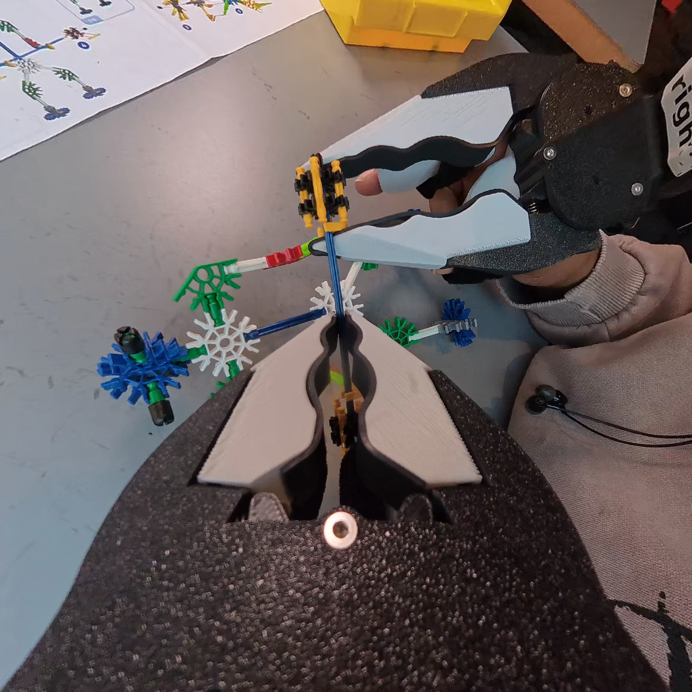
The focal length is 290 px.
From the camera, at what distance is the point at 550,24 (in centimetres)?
42.2

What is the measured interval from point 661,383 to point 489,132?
0.18 m

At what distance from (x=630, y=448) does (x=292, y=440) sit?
7.98 inches

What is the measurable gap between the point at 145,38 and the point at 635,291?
427 mm

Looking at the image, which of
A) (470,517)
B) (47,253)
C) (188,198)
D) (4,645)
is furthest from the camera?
(188,198)

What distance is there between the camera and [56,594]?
0.433ft

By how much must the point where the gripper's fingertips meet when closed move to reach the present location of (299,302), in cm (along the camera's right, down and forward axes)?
(-3.4, -1.7, 6.0)

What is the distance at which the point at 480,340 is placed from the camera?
0.846ft

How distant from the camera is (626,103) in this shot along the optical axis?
0.427 ft

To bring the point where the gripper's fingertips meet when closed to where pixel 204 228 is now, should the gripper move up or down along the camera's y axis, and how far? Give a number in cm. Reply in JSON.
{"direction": "up", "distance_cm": 6.8}

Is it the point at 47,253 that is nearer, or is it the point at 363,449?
the point at 363,449

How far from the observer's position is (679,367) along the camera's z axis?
17.6 centimetres

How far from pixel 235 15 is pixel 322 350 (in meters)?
0.36

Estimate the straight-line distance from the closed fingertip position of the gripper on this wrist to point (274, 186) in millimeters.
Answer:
151

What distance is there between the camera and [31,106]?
0.19 meters

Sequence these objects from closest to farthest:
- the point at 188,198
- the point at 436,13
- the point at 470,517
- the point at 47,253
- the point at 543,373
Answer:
the point at 470,517 < the point at 47,253 < the point at 188,198 < the point at 543,373 < the point at 436,13

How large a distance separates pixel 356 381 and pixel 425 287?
0.566 ft

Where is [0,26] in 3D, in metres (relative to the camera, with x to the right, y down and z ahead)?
(-0.235, -0.217, 0.198)

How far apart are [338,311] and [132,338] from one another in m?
0.09

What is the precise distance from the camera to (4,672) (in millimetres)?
121

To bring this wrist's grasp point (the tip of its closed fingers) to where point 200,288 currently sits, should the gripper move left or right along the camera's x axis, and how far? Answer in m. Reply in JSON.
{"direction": "left", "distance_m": 0.075}

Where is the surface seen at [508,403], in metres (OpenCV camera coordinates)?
(0.139, 0.049, 0.248)

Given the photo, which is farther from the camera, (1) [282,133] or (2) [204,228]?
(1) [282,133]

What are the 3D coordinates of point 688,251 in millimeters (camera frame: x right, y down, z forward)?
(1021, -282, 866)

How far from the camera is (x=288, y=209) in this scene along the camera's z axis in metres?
0.23

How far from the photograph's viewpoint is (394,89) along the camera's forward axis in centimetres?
31.9

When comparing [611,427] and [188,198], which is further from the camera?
[188,198]
